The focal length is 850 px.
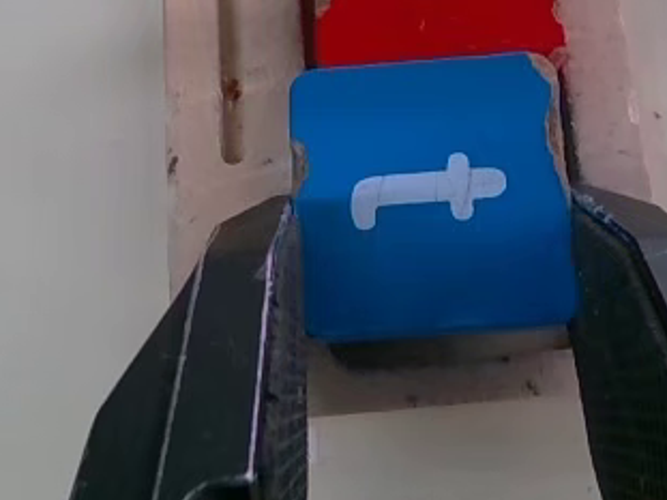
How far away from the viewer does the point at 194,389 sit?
66 mm

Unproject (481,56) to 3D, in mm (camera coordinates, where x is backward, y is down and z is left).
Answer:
(-102, -24, -18)

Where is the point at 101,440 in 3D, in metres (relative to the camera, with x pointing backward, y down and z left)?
(-0.065, 0.014, 0.017)

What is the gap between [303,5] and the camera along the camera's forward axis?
112mm

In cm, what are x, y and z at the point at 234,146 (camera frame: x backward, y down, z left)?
(-11.0, -1.4, 1.3)

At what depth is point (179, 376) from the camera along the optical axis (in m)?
0.07

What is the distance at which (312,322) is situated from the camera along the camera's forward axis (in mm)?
94

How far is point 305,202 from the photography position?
95 millimetres

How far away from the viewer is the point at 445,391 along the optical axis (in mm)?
102

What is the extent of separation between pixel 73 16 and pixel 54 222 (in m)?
0.03

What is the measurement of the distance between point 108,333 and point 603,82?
72mm

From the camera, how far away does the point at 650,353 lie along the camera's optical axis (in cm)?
6.9

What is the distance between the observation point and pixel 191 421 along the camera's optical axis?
6.4cm

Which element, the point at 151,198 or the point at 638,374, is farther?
the point at 151,198

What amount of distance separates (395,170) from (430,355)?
0.076 ft

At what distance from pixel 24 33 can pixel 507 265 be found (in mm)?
76

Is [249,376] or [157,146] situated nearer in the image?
[249,376]

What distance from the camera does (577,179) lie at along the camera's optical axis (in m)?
0.11

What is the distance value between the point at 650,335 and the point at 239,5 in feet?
0.23

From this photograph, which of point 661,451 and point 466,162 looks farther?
point 466,162
